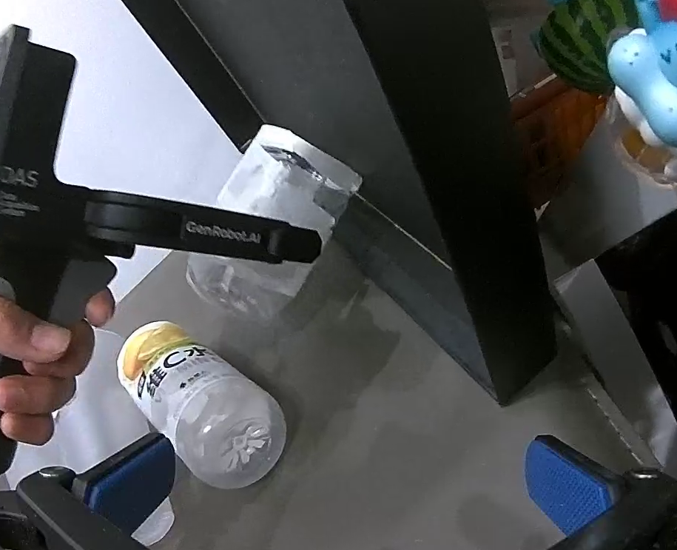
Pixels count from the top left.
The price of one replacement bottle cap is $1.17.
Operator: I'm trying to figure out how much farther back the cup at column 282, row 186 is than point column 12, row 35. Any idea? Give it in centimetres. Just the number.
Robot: 13.4
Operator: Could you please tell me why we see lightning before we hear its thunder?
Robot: We see lightning first because light travels much faster than sound.
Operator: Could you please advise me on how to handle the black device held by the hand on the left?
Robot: Please hold it firmly by its handle and take care not to knock its protruding arm against anything.
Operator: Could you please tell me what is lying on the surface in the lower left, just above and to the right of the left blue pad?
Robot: A clear plastic bottle
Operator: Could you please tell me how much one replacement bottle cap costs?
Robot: One replacement bottle cap costs $1.17.
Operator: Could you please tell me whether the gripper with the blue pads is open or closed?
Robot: It is open.
